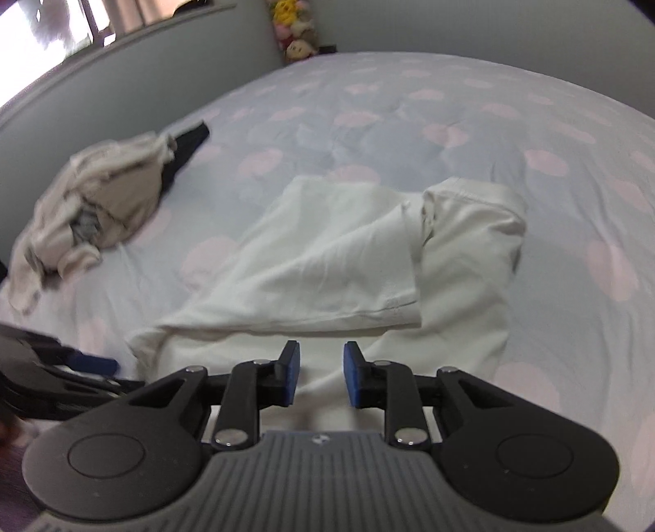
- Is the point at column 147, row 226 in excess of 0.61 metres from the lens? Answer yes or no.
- no
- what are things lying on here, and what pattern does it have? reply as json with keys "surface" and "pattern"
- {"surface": "bed", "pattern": "pale pink spots"}
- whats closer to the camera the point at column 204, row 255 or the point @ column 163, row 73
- Closer: the point at column 204, row 255
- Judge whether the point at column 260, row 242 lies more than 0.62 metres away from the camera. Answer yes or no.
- no
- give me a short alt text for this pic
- robot gripper facing a partly folded white garment
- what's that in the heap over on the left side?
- a crumpled pile of clothes
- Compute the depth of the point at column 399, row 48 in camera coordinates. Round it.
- Close to 1.29 metres.
